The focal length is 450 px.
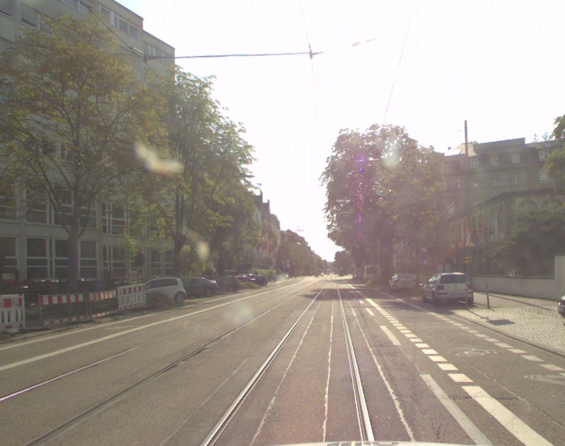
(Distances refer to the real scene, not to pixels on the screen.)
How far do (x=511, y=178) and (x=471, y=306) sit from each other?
172 ft

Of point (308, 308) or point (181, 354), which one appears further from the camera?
point (308, 308)

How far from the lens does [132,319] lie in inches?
660

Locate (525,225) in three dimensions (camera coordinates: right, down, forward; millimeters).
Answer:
(21009, 119, 35809)

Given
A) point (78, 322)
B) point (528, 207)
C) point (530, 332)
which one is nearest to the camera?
point (530, 332)

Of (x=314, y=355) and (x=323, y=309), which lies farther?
(x=323, y=309)

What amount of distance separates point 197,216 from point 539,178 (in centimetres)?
4913

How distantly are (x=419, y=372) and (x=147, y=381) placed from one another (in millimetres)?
3886

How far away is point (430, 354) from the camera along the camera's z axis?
765 cm

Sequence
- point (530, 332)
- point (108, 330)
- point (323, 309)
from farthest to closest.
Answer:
point (323, 309)
point (108, 330)
point (530, 332)

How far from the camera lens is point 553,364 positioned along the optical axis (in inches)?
259

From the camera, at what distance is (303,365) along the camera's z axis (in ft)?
22.8

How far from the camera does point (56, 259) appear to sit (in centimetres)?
3371

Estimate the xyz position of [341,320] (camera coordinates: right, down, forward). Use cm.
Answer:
(185, 293, 1328)

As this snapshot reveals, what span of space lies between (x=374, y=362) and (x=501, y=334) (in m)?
5.02

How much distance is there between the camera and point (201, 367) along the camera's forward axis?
7234 millimetres

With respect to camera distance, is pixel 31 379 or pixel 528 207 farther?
pixel 528 207

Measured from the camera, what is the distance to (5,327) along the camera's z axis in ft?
44.5

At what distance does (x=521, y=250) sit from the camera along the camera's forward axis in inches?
1160

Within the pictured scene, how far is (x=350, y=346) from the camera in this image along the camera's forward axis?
27.7ft

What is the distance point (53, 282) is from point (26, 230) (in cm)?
705

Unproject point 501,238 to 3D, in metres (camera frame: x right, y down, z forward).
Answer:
(19.91, 1.32, 37.97)

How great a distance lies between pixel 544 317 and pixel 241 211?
33.9 m
